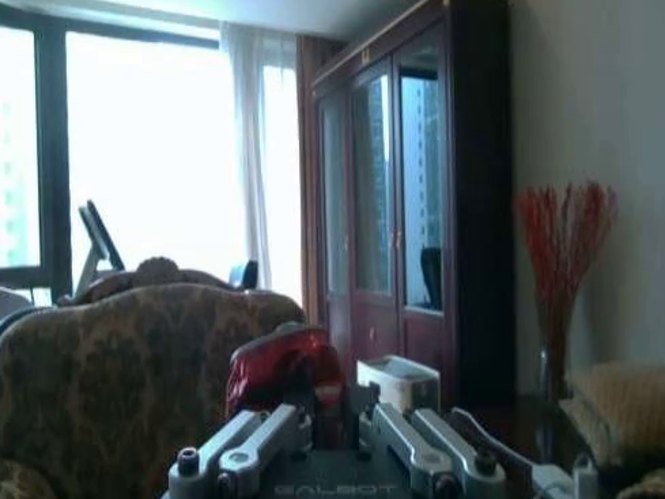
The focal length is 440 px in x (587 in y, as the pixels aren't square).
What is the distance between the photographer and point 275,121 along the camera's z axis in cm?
349.3

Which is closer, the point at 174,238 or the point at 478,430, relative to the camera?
the point at 478,430

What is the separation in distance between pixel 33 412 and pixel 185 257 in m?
2.23

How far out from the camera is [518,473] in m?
1.44

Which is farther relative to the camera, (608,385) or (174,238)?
(174,238)

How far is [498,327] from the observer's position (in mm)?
2336

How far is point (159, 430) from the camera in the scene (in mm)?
1269

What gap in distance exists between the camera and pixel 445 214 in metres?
2.24

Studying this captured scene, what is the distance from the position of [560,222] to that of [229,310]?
1.50 m

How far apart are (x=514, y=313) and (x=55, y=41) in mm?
3260

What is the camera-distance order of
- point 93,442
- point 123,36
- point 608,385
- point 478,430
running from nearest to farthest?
point 93,442 < point 608,385 < point 478,430 < point 123,36

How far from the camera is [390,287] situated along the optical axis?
2.68 metres

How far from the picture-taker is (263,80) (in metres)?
3.43

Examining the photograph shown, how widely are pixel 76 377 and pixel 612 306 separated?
81.18 inches

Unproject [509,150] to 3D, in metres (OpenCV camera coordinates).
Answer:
(0.916, -0.388, 2.374)

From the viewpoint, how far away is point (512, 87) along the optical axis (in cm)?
238.4

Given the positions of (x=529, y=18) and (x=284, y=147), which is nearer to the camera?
(x=529, y=18)

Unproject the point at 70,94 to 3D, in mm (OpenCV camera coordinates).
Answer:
(-1873, -834, 3026)

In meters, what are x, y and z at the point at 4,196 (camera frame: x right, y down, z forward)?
(-2.246, -0.275, 2.864)

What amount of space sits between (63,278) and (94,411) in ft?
7.31

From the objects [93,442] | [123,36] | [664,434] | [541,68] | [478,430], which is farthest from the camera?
[123,36]

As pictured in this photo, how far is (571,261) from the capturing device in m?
1.97

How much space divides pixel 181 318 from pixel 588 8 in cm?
197.7
